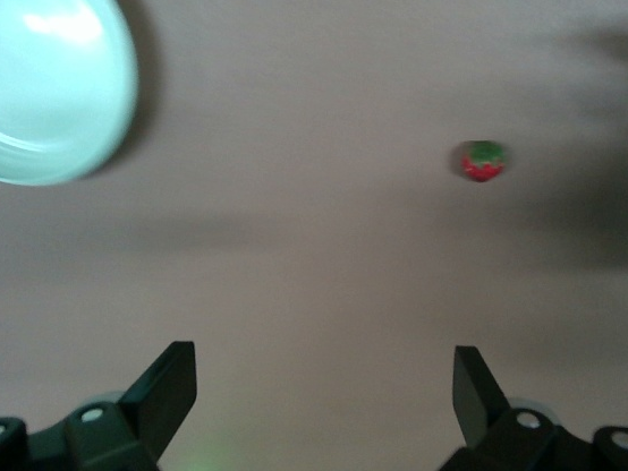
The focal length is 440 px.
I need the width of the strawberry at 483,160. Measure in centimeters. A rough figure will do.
About 4 centimeters.

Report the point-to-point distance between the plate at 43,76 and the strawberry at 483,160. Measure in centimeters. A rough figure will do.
It comes to 35 centimeters.

